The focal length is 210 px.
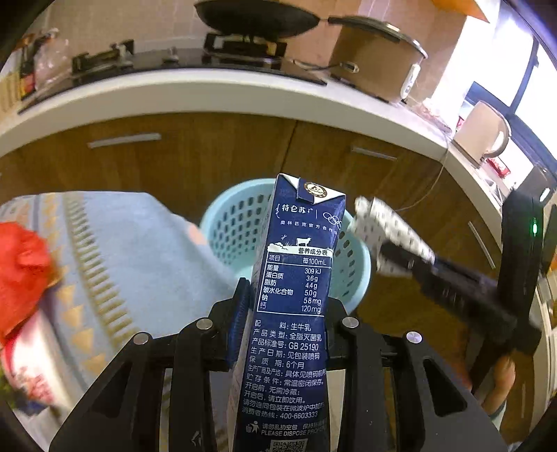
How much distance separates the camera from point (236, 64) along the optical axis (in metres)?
0.311

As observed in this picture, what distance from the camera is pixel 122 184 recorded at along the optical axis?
33.6cm

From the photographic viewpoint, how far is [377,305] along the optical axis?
2.497 ft

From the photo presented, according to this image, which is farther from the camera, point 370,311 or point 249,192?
point 370,311

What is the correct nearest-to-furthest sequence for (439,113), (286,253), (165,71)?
1. (286,253)
2. (165,71)
3. (439,113)

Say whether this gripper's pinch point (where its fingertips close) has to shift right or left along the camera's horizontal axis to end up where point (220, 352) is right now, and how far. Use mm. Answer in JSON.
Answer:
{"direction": "left", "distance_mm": 20}

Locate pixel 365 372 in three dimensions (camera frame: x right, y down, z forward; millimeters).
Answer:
(27, 44, 51)

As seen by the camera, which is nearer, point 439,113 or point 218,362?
point 218,362

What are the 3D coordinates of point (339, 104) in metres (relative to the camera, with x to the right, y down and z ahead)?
(0.102, -0.210, 0.303)

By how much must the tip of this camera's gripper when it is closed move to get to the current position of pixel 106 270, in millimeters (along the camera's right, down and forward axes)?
(-174, 6, 31)

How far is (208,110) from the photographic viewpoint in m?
0.268

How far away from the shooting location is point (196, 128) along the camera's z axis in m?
0.300

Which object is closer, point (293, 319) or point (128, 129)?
point (293, 319)

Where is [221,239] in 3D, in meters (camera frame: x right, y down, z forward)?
(-0.101, 0.016, 0.373)

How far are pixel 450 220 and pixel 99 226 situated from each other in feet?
2.426

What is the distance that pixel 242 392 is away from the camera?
6.7cm

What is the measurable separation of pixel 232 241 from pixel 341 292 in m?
0.232

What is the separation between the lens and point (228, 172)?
0.394 m

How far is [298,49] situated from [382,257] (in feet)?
2.580

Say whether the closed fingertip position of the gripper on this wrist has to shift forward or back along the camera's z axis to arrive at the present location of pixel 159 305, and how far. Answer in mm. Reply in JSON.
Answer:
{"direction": "forward", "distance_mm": 35}

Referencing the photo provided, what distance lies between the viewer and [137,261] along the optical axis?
180 mm

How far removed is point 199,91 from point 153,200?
0.164 m

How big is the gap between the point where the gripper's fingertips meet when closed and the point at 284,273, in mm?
43

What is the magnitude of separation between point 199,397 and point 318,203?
0.312 ft

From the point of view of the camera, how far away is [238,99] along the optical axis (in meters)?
0.266

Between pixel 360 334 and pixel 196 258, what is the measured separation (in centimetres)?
17.4

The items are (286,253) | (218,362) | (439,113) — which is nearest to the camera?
(218,362)
